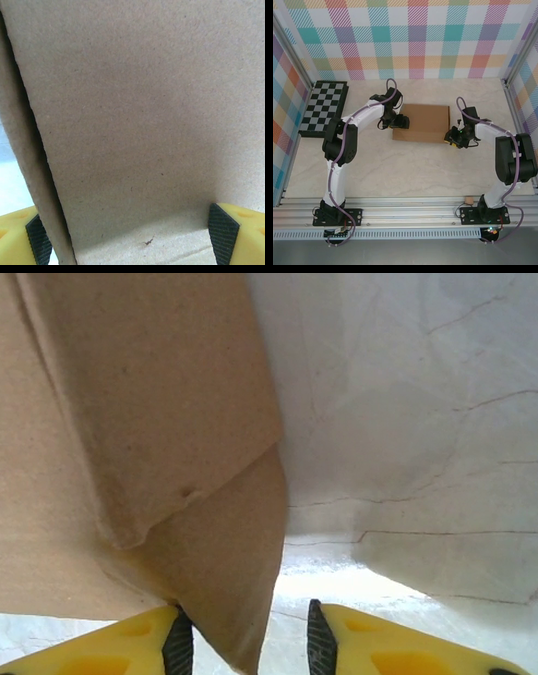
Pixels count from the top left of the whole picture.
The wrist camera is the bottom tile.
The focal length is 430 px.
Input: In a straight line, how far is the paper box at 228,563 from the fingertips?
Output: roughly 0.7 in
